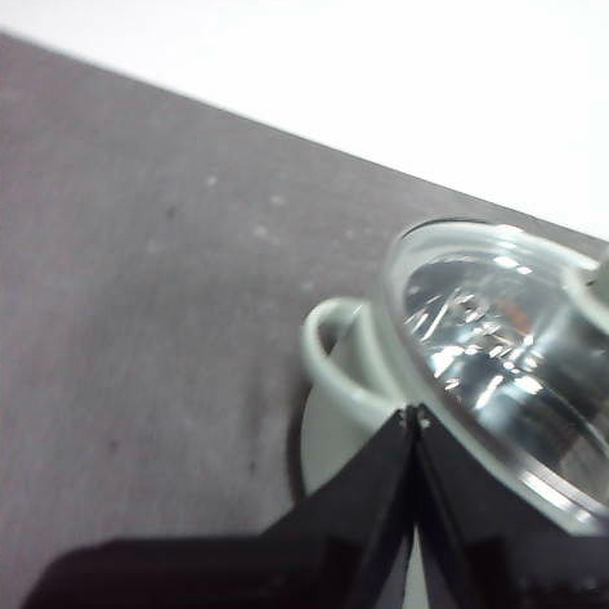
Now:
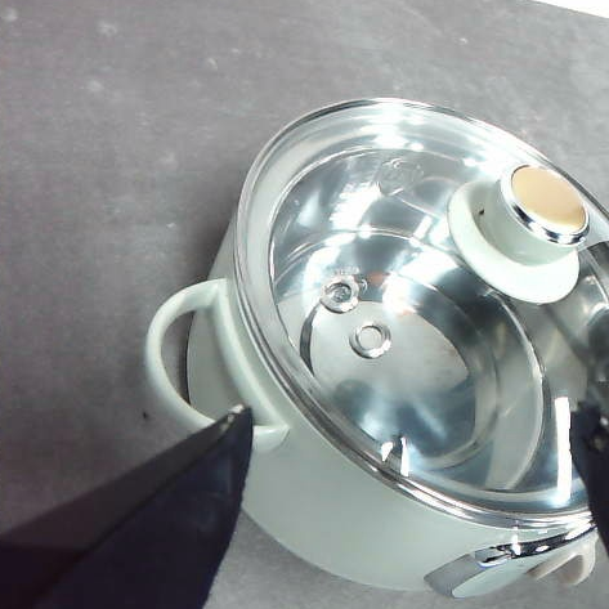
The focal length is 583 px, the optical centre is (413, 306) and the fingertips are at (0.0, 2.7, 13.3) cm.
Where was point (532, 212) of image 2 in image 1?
out of view
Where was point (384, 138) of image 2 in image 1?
[496, 257]
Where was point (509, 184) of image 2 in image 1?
out of view
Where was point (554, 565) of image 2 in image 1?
out of view
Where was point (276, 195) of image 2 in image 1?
[412, 265]
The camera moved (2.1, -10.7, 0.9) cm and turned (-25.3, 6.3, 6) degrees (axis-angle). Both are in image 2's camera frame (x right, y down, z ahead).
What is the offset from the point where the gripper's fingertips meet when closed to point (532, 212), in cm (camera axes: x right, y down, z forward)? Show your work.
Match in image 1: out of view, so can't triangulate
Depth by eye ≈ 24.3 cm
Right of the camera = (x - centre x) × depth / focal length = (532 - 413) × 24.3 / 583 = 5.0 cm
Down from the camera = (y - centre y) × depth / focal length = (212 - 306) × 24.3 / 583 = -3.9 cm
From the fingertips = (right, down, depth) - fingertips = (5.0, -3.9, 24.3) - (0.0, 2.7, 13.3) = (5.0, -6.6, 11.0) cm
Between the fingers? no
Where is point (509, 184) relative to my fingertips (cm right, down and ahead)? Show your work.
Match in image 1: out of view, so can't triangulate
Depth by eye ≈ 24.8 cm
Right of the camera = (x - centre x) × depth / focal length = (509 - 413) × 24.8 / 583 = 4.1 cm
Down from the camera = (y - centre y) × depth / focal length = (184 - 306) × 24.8 / 583 = -5.2 cm
From the fingertips = (right, down, depth) - fingertips = (4.1, -5.2, 24.8) - (0.0, 2.7, 13.3) = (4.1, -7.9, 11.5) cm
Between the fingers? no
